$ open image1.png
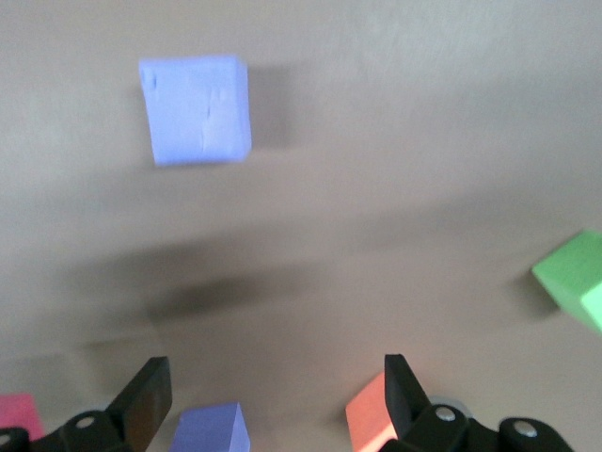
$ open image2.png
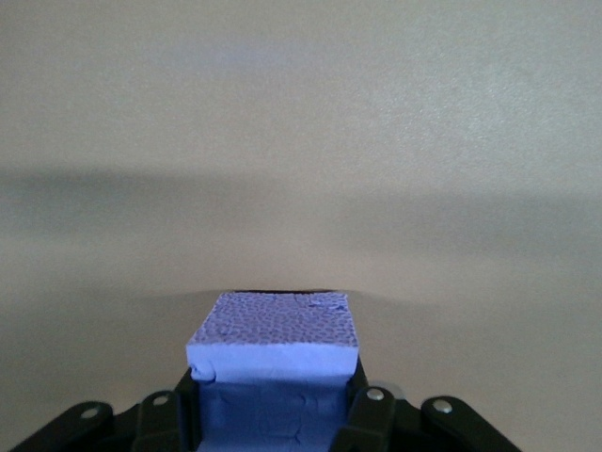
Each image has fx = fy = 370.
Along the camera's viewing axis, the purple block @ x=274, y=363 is 118 mm out.
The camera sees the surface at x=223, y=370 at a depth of 119 mm.
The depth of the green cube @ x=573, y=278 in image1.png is 299 mm.
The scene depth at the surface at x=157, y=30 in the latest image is 157 mm.
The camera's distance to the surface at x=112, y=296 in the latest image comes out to 180 mm.
